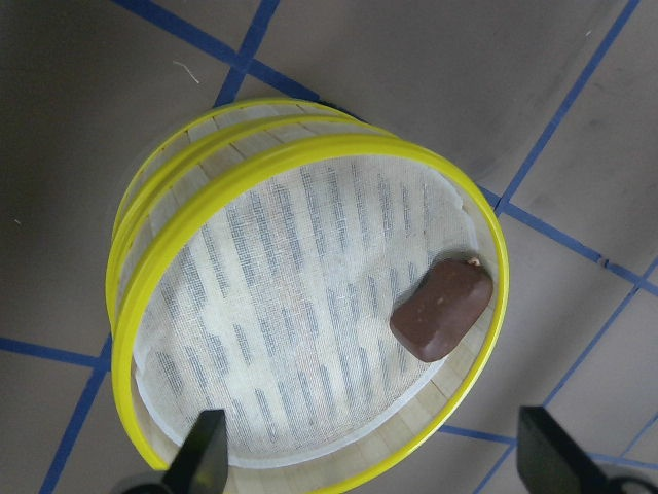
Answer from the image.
**Next: the spot at (547, 191) or the spot at (253, 41), which is closer to the camera?**
spot at (253, 41)

**What depth would a depth sensor at the camera report for the spot at (174, 383) (metres)? No need to be exact. Leave out the unit.**
0.26

**From the spot at (183, 236), how far is the spot at (366, 226) (metres)? No need to be exact. Leave out the unit.**
0.11

**Is the separation between the spot at (167, 442) and the camera under 0.3 m? Reply YES or NO.**
YES.

**closer one? the spot at (183, 236) / the spot at (25, 84)**
spot at (183, 236)

**What's the depth of the spot at (366, 226) in this frame (metres)? No need to be exact. Leave out the unit.**
0.27

